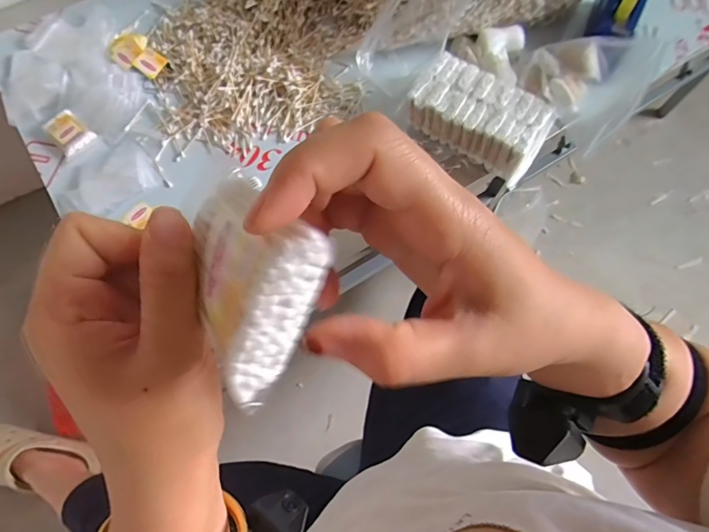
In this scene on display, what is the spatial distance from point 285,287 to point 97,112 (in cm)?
79.2

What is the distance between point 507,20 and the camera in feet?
2.690

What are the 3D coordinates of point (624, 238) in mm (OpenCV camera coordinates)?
(847, -87, 1370)

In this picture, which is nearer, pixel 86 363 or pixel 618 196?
pixel 86 363

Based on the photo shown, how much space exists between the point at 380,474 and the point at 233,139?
1.883ft

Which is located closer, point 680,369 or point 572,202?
point 680,369

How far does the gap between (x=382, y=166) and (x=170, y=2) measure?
0.965 m

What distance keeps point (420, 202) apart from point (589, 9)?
1.017m

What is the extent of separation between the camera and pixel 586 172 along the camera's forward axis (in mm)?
1276

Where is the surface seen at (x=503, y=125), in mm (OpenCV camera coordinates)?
(232, -218, 677)

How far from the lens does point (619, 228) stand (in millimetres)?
1354

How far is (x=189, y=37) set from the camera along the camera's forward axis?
2.651ft

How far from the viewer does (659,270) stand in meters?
1.228

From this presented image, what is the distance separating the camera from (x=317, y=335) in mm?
147

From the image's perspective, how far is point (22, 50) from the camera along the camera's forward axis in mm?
798

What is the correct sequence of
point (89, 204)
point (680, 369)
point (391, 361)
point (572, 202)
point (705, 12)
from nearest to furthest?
point (391, 361) → point (680, 369) → point (89, 204) → point (705, 12) → point (572, 202)

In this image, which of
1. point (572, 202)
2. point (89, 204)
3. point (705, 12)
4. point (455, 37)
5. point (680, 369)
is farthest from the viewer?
point (572, 202)

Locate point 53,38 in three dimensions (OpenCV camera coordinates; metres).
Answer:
(-0.557, -0.422, 0.809)

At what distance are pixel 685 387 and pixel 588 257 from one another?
1063 mm

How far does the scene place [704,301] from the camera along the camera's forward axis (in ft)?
4.132

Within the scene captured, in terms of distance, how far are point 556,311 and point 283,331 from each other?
0.103 metres

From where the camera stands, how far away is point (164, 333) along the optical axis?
0.529 feet

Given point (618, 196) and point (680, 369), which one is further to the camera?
point (618, 196)
